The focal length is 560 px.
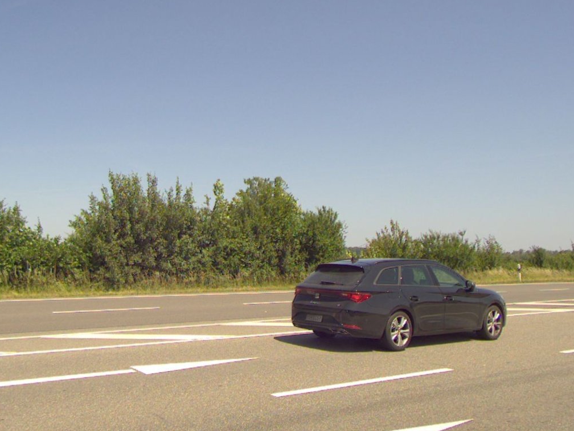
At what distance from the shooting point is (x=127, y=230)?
75.1 ft

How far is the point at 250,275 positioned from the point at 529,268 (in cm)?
2458

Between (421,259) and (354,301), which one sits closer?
(354,301)

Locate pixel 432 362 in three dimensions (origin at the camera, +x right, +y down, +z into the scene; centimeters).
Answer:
(197, 196, 811)

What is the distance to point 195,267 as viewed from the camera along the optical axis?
23.8m

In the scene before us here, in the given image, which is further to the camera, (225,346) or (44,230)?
(44,230)

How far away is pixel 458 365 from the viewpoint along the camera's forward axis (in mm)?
7981

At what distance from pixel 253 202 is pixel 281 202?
7.37ft

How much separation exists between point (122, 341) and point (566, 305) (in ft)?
46.4

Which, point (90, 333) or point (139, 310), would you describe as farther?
point (139, 310)

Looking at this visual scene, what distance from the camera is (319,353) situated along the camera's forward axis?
334 inches

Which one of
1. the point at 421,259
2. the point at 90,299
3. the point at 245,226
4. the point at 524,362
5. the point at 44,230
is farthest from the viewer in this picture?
the point at 421,259

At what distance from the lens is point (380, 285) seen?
9.18 m

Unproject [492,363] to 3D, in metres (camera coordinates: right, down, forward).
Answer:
(2.75, 1.95, 8.17)

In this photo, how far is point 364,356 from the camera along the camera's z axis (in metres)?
8.30

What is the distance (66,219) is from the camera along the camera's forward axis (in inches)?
901

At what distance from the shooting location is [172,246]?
76.9 ft

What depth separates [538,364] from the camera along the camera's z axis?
8439 millimetres

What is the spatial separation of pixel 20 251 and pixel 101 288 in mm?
3483

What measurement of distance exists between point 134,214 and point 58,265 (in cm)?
410

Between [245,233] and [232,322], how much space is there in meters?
15.3

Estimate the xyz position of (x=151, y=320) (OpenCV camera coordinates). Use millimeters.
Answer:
(-2806, 2090, 11254)

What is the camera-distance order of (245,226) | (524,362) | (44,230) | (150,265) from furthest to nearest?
1. (245,226)
2. (150,265)
3. (44,230)
4. (524,362)
